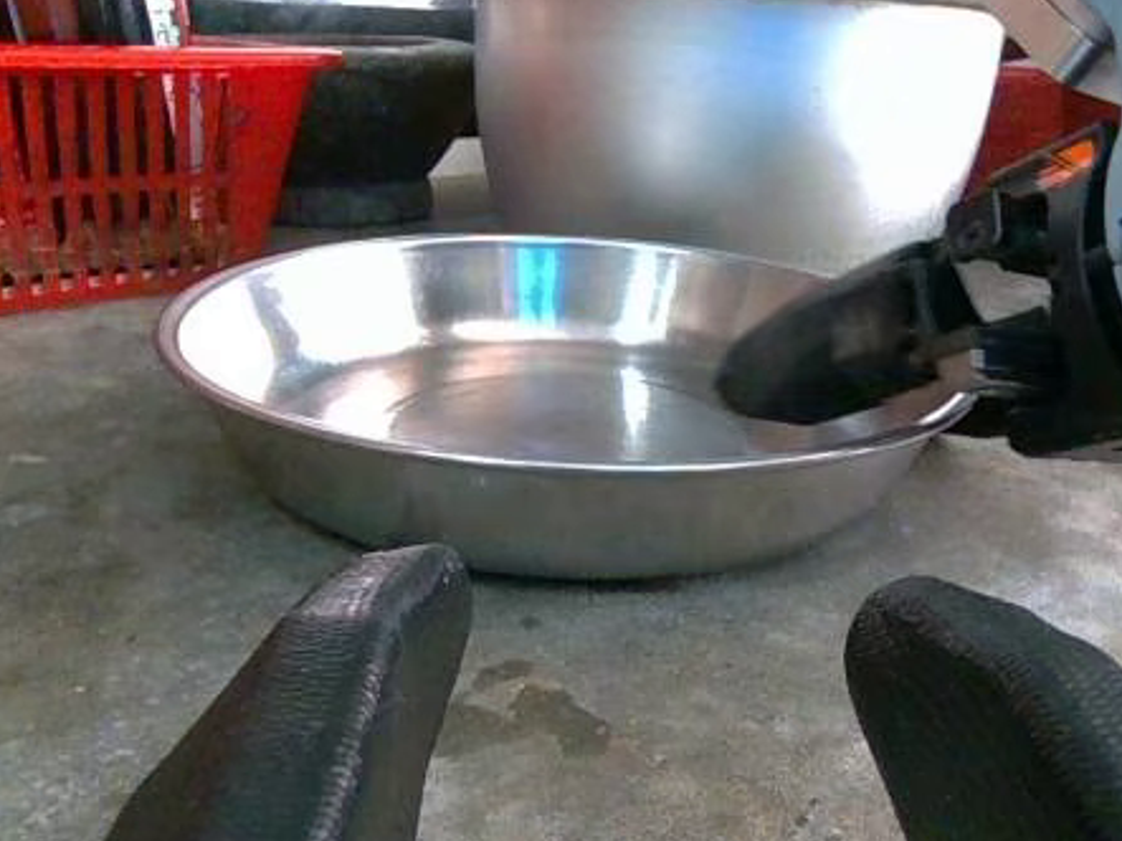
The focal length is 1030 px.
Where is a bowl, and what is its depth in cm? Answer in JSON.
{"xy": [768, 92], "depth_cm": 33.6}
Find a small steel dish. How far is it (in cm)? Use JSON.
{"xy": [502, 401], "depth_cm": 28.2}
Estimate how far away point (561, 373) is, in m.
0.303
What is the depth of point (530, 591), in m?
0.199
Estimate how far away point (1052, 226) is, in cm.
18.7
